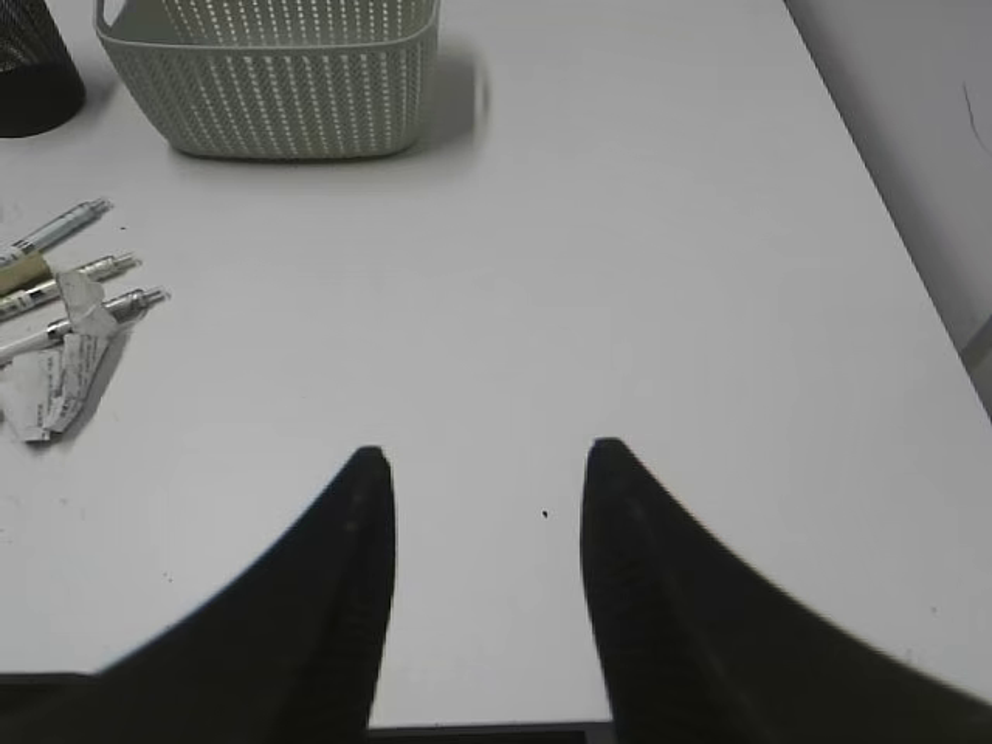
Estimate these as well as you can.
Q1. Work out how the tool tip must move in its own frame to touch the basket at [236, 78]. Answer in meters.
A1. 0.144 to the left; 0.028 up; 0.382 forward

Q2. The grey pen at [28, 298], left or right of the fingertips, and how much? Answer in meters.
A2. 0.256 to the left

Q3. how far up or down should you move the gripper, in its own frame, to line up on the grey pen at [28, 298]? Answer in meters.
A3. 0.083 down

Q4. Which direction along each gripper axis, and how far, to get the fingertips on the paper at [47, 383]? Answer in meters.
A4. 0.223 to the left; 0.108 down; 0.255 forward

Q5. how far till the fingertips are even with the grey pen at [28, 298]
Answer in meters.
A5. 0.312

